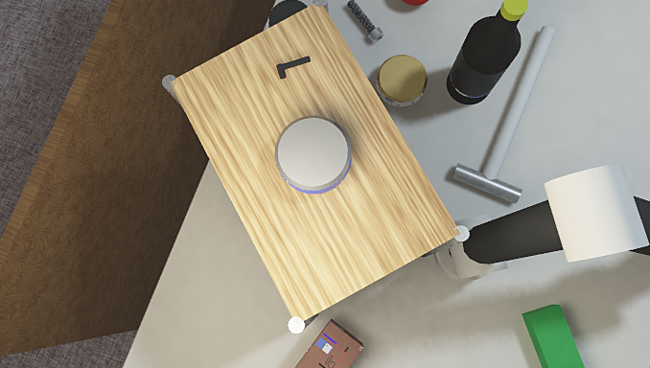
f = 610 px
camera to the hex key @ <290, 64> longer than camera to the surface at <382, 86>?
no
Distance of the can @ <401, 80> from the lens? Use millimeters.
around 1025 millimeters
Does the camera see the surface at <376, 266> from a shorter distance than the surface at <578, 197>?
no
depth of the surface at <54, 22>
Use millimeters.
around 2109 millimeters
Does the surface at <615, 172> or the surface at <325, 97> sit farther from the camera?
the surface at <325, 97>
